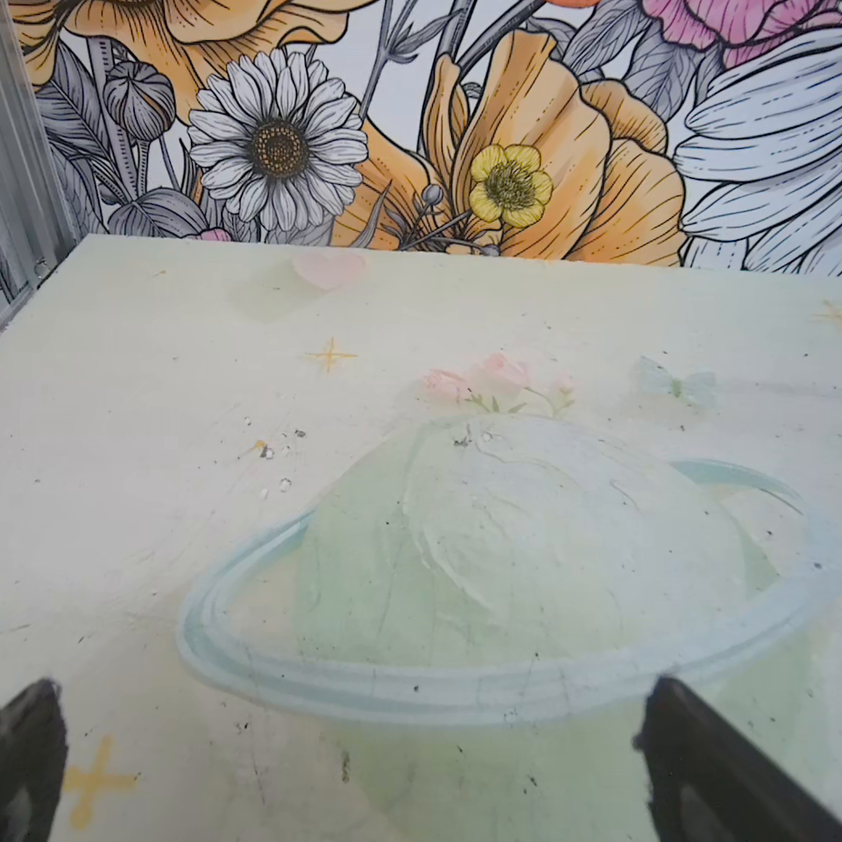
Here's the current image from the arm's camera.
How far sideways must you move the gripper to be aligned with the ringed planet at (510, 569)? Answer "N/A" if you can't see it. Right by 64 millimetres
